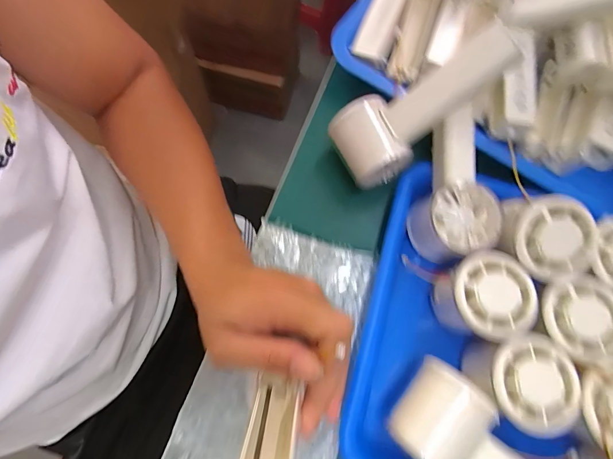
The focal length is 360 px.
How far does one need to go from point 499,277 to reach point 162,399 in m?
0.436

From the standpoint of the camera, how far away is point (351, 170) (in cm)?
31.8

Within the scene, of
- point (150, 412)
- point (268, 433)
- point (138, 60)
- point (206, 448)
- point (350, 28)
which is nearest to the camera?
point (268, 433)

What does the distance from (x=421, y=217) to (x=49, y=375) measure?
320mm

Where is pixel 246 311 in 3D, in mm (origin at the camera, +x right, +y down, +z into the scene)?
(-37, 50, 217)

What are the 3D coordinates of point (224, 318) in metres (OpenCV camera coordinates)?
(-0.051, 0.054, 0.219)

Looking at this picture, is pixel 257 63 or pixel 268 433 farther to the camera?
pixel 257 63

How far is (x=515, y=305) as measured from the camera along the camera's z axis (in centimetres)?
24.9

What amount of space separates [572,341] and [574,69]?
24.2 cm

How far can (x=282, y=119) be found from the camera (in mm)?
1125

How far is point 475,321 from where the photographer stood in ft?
0.815

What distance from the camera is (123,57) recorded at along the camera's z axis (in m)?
0.291

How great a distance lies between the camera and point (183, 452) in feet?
0.883

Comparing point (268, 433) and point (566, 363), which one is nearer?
point (268, 433)

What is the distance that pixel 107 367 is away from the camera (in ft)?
1.141

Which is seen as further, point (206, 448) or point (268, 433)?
point (206, 448)

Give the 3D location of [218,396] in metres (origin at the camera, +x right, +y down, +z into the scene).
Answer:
(-0.068, 0.130, 0.277)

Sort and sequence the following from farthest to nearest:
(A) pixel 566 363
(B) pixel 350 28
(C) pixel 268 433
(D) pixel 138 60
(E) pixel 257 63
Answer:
(E) pixel 257 63 > (B) pixel 350 28 > (D) pixel 138 60 > (A) pixel 566 363 > (C) pixel 268 433

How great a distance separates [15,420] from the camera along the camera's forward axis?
0.300 m

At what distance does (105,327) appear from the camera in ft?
0.977

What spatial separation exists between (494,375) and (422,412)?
2.17 inches

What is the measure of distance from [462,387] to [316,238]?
0.160 metres

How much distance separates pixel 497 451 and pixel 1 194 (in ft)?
1.135
